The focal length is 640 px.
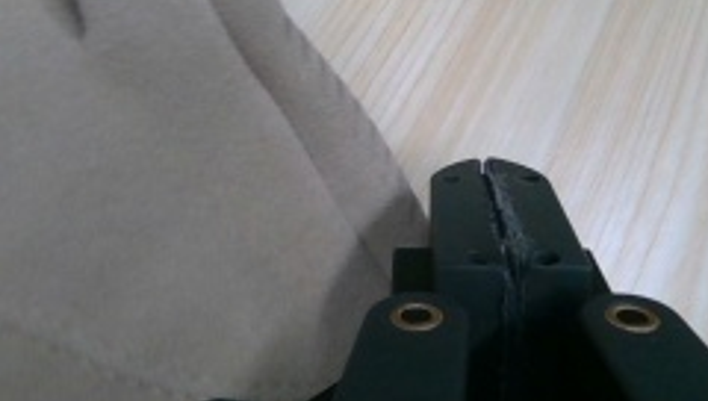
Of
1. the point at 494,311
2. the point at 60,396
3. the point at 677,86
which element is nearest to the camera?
the point at 494,311

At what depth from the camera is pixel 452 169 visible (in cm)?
10.5

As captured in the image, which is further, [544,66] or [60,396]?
[544,66]

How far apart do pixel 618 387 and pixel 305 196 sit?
0.074 meters

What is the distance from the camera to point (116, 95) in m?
0.125

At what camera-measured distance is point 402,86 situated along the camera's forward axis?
0.135m

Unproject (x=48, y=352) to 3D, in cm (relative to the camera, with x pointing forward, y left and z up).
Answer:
(10.8, 4.8, -2.4)

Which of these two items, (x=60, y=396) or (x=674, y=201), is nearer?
(x=60, y=396)

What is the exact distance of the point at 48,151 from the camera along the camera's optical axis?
0.119 meters

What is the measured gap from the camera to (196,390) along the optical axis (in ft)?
0.358

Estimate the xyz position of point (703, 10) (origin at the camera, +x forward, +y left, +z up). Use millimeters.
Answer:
(157, -92, 50)

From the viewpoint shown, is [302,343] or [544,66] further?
[544,66]

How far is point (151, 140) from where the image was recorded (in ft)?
0.402

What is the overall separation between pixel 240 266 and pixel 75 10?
6.1 centimetres

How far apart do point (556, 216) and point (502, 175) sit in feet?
0.046

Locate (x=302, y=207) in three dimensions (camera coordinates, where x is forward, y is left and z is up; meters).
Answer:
(0.123, 0.009, -0.001)

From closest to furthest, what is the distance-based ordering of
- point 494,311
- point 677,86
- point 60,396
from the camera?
point 494,311
point 60,396
point 677,86

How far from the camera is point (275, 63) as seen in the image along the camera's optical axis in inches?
5.21

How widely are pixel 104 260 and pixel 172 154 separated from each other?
0.022 metres

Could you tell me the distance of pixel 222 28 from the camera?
0.133 meters

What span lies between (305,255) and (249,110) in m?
0.031

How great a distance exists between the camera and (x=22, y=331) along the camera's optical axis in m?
0.109

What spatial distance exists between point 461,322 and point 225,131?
72 millimetres
